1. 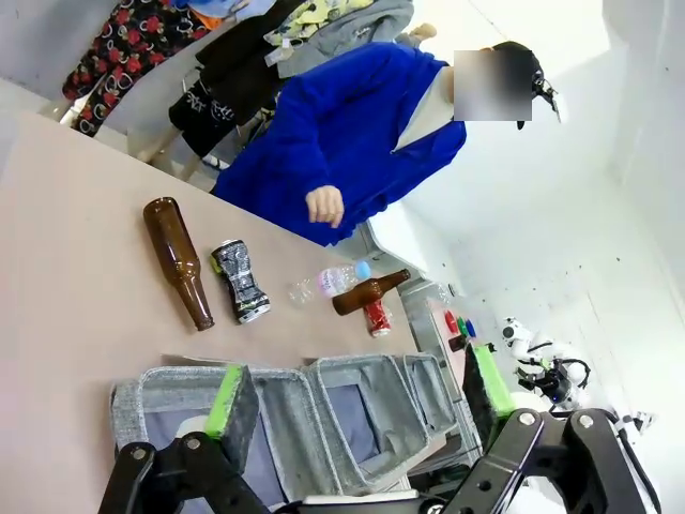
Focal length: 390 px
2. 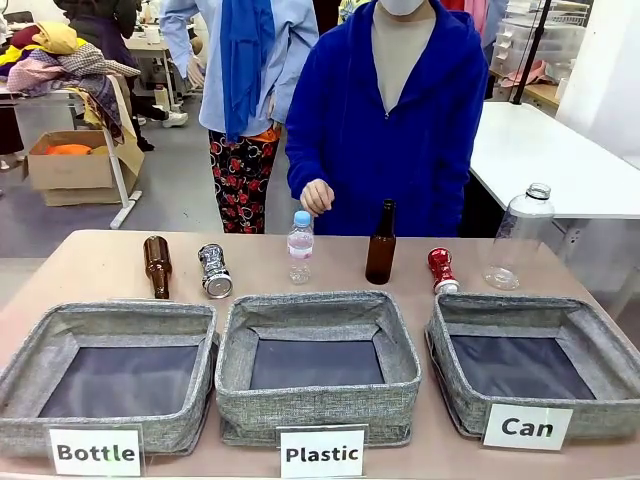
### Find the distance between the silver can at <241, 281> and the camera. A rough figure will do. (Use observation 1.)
Looks like 60 cm.

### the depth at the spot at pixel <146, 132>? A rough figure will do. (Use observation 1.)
It's 176 cm away.

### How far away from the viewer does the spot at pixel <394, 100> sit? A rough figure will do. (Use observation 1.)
The depth is 87 cm.

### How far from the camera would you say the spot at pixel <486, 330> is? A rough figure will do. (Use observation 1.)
The depth is 309 cm.

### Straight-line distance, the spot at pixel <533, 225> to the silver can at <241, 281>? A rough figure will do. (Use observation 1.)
Just about 315 cm.

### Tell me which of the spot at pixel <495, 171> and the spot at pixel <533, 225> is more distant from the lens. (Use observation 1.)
The spot at pixel <533, 225> sits farther back.

